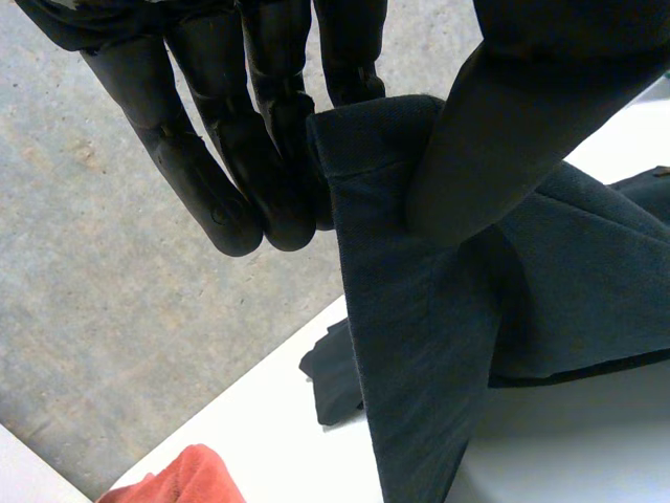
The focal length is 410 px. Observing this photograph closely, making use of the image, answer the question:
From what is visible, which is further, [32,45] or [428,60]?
[428,60]

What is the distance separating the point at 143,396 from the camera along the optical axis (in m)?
0.62

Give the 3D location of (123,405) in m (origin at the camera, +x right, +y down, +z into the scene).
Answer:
(-0.321, 0.226, 0.614)

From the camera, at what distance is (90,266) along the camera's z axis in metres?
0.56

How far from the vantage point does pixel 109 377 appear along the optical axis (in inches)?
23.57

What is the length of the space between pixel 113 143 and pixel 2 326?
285 mm

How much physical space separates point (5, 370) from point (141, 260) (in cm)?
22.7

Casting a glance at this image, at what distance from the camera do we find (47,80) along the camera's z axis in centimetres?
51.2

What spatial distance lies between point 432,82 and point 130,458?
0.80 metres

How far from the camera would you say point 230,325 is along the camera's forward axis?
65.4 centimetres

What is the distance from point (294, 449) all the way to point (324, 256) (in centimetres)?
33.8

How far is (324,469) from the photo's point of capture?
1.239 feet

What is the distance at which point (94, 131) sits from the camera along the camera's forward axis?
1.746 ft

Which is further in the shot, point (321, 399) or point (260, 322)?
point (260, 322)

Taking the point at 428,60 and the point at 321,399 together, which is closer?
the point at 321,399

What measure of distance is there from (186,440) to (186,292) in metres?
0.21

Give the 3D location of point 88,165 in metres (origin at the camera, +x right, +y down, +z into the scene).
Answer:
(-0.326, -0.118, 0.537)

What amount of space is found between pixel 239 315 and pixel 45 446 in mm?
326

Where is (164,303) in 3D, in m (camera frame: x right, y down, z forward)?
(-0.252, 0.071, 0.604)

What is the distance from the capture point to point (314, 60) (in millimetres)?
642

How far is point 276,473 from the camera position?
0.41 metres
